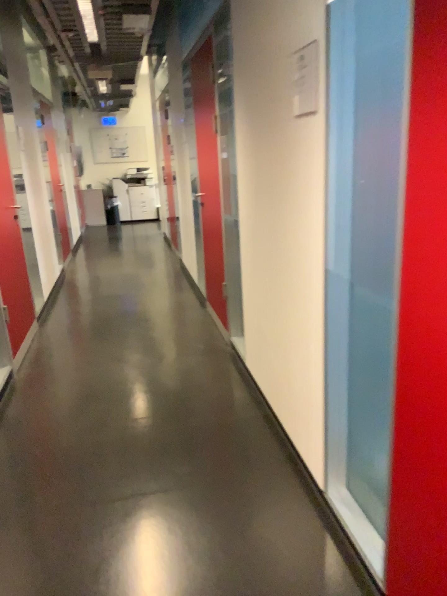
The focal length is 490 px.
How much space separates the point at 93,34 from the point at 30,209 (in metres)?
1.64

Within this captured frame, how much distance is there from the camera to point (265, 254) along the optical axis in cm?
236

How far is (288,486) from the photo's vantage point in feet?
6.88

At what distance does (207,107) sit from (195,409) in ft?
6.92

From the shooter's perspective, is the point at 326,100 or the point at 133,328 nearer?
the point at 326,100

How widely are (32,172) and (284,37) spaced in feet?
11.5

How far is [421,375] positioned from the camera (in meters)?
1.16

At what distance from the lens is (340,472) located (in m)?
1.92

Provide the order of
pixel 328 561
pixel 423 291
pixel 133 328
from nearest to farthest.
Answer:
pixel 423 291, pixel 328 561, pixel 133 328

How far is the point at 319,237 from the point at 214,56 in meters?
1.97

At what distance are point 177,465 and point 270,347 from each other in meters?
0.72

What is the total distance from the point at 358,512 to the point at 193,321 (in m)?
2.61

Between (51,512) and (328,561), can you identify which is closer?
(328,561)

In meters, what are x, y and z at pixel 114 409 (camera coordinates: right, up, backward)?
(-0.62, -0.67, -2.80)

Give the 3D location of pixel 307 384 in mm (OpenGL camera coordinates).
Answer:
(335, -366, -1941)

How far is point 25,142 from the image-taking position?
4457 millimetres

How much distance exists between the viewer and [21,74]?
14.2 feet

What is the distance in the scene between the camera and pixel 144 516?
6.40 ft

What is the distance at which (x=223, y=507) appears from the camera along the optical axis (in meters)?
1.99

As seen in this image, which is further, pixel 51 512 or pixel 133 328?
pixel 133 328

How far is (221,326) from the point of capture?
3.88 m

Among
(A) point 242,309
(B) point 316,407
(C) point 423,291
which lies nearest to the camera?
(C) point 423,291

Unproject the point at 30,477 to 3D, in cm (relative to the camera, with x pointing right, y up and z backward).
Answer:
(-88, -85, -224)
